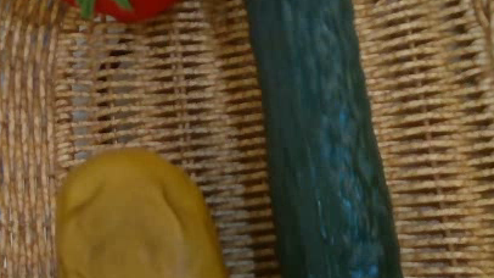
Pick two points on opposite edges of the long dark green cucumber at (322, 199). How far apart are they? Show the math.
Actual size ≈ 3.5 cm
Opposite edges: (273, 206), (389, 191)
Apparent size = √((389 - 273)² + (206 - 191)²) = 117 px
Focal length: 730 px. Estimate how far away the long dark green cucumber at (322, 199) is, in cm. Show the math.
Depth = focal length · actual size / apparent size = 730 · 3.5 / 117 = 21.8 cm
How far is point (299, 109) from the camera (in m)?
0.224
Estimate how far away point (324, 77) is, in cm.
22.3
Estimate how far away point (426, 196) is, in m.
0.266
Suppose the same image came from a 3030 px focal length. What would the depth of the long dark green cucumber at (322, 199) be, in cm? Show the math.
Depth = focal length · actual size / apparent size = 3030 · 3.5 / 117 = 90.6 cm
